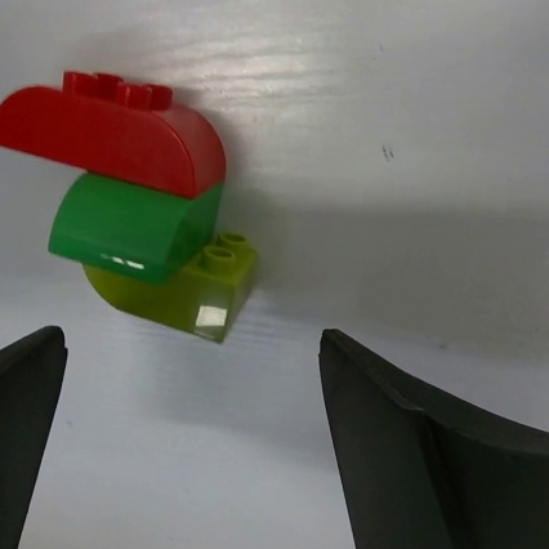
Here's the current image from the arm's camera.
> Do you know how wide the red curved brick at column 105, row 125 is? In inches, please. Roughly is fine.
1in
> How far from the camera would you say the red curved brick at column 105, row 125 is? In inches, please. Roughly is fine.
5in
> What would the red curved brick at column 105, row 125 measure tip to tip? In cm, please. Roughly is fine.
6cm
